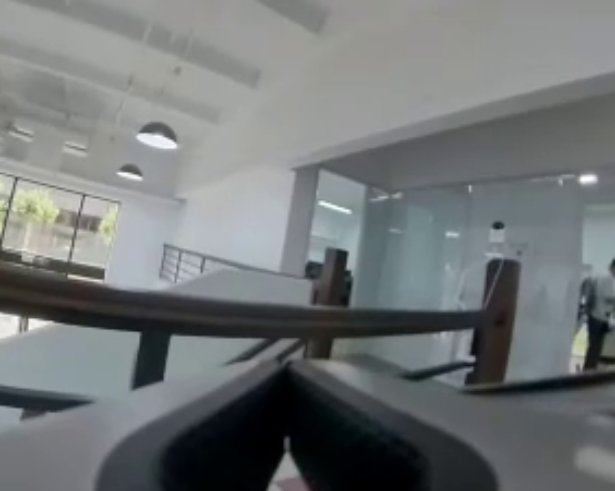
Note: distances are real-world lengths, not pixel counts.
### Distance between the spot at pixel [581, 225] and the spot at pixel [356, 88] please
265 centimetres or so.

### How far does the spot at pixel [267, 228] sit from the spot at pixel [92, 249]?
approx 323 centimetres

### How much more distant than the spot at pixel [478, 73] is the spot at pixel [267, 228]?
By about 220 centimetres.

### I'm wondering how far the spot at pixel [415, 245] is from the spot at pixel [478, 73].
roughly 283 centimetres

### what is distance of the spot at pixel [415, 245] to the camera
The spot at pixel [415, 245] sits about 434 centimetres away.

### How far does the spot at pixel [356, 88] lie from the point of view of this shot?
Its depth is about 264 centimetres.

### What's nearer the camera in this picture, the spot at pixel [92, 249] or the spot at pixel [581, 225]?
The spot at pixel [581, 225] is nearer.

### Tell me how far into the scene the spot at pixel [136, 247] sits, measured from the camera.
Maybe 511 centimetres.

